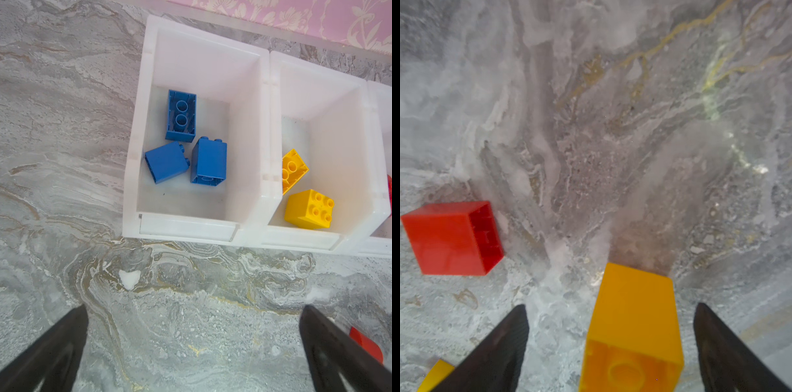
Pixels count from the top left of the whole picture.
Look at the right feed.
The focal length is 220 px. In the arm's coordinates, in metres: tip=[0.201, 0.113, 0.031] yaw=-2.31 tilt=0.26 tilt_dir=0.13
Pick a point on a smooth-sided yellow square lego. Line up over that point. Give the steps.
Smooth-sided yellow square lego: at (633, 322)
Going straight down, the gripper lands at: (606, 317)
Offset right in the image ≈ 0.011 m
Offset up in the image ≈ 0.010 m, after correcting for the viewing angle (in raw pixels, the point is below the landing spot)
Image right, in the arm's axes = (cos(yaw), sin(yaw)) = (cos(-2.31), sin(-2.31)) = (-0.674, -0.739)
Image up, in the arm's axes = (-sin(yaw), cos(yaw)) = (0.739, -0.674)
Move = offset right × image right + offset up × image up = 0.011 × (-0.674, -0.739) + 0.010 × (0.739, -0.674) = (0.000, -0.015) m
Target = tip + move = (0.201, 0.113) + (0.000, -0.015) = (0.201, 0.098) m
Distance to move = √(0.000² + (-0.015)²) = 0.015 m
Already lined up (within 0.02 m)? 0.015 < 0.02, so yes
